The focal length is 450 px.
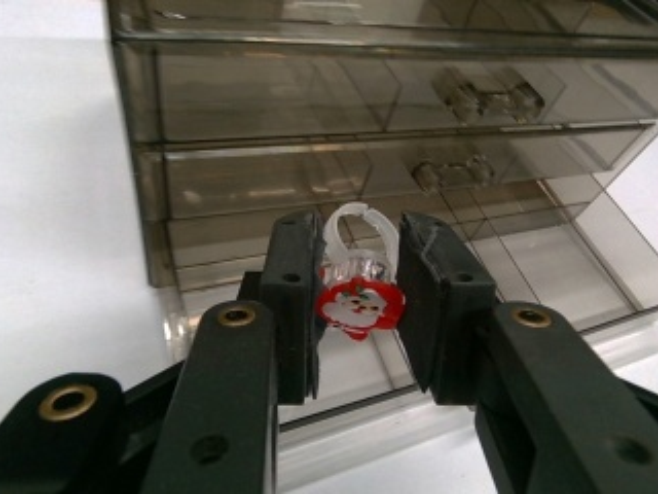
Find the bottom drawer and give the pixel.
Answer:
(552, 270)

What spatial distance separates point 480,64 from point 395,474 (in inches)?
5.51

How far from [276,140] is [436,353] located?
8.5 cm

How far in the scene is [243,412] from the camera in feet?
0.176

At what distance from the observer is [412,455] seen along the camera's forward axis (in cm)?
16.0

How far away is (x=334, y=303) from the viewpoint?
3.65 inches

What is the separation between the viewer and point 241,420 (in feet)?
0.172

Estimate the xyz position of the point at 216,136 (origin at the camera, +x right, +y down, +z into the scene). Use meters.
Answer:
(-0.033, -0.032, 0.130)

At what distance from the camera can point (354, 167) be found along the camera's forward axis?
161 millimetres

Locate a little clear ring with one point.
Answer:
(358,270)

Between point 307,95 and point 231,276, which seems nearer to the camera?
point 307,95

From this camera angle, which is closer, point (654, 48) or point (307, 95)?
point (307, 95)

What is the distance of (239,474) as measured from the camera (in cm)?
4.6

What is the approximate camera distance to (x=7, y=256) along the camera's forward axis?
172 millimetres

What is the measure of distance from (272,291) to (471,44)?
0.344ft

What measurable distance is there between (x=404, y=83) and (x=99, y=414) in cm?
12.0

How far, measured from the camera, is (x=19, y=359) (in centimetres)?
15.1

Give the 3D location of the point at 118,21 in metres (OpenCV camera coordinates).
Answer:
(-0.048, -0.051, 0.100)

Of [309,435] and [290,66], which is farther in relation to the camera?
[309,435]
